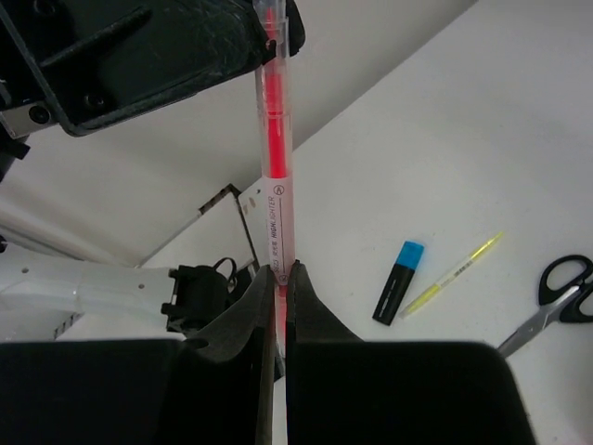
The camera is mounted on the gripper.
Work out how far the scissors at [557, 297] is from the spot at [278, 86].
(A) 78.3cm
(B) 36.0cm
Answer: B
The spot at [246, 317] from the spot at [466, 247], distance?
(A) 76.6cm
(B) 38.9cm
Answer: B
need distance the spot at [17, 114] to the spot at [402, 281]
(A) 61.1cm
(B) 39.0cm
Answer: B
